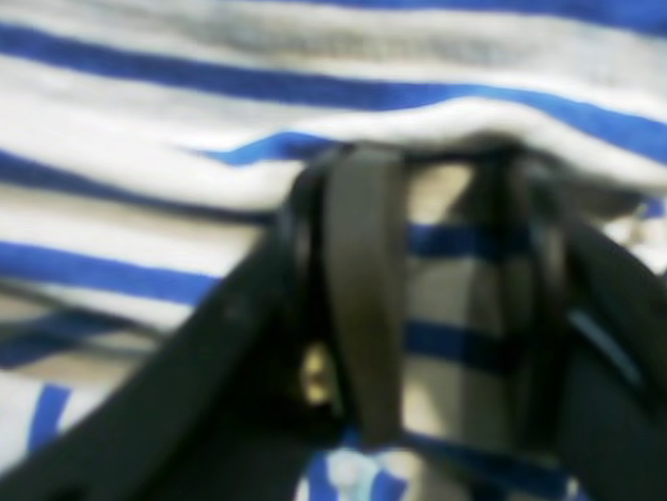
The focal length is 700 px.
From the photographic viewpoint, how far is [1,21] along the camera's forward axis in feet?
0.423

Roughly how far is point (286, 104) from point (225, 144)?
0.039 feet

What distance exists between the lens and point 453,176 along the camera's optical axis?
0.109m

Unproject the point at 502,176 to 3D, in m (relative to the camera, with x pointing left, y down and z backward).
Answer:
(-0.026, -0.011, -0.105)

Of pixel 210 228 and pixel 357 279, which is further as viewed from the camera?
pixel 210 228

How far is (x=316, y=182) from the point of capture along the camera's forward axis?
10.2 cm

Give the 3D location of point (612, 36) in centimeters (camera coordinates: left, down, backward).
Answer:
(-4.1, -3.2, -9.9)

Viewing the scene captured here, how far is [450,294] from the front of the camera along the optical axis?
0.107 meters

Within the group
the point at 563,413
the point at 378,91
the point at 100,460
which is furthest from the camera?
the point at 378,91

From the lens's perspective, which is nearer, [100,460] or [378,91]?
[100,460]

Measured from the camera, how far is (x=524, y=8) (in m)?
0.103

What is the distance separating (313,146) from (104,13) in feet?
0.137

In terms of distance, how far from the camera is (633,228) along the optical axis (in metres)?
0.103

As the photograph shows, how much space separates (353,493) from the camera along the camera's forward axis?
115 mm

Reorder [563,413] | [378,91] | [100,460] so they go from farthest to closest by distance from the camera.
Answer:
[378,91] → [563,413] → [100,460]

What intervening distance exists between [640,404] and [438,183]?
5.1 cm

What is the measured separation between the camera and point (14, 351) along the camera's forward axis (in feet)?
0.437

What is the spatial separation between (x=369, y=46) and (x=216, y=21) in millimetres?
25

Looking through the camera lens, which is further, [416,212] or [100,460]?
[416,212]

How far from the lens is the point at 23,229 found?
0.123m

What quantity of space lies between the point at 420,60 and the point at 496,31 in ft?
0.042

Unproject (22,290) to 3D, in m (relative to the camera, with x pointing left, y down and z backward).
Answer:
(0.051, 0.007, -0.127)
